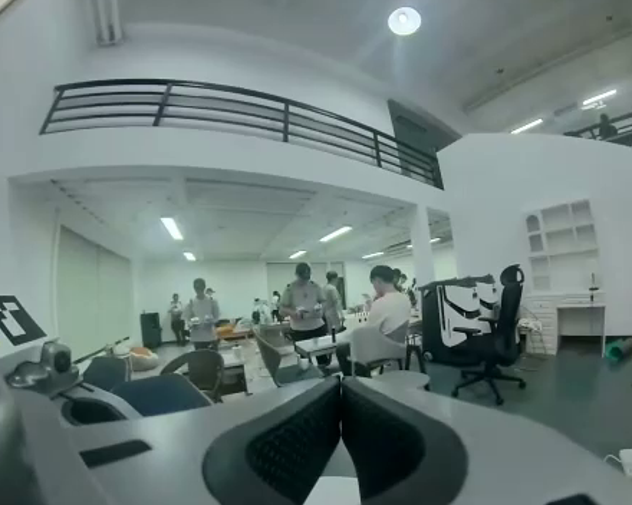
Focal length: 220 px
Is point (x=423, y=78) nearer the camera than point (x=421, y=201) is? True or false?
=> false
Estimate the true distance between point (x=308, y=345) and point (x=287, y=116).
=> 3.03 metres
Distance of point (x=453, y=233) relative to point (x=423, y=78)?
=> 4.20 metres
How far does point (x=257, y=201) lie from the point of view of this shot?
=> 3.53 metres
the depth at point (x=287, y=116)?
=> 2.82 metres
